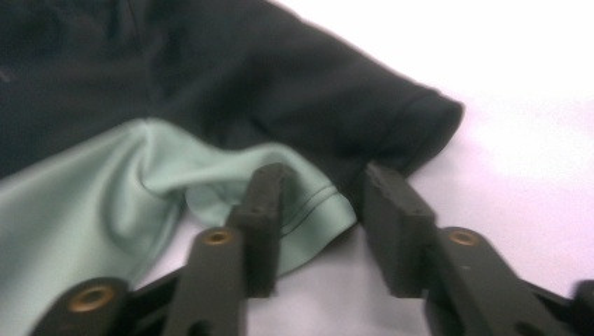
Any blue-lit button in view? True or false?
False.
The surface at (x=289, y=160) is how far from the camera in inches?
It's 4.3 inches away.
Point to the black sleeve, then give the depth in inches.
(x=378, y=119), 4.3 inches
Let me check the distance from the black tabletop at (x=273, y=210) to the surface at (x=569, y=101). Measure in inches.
I can't spot any black tabletop.
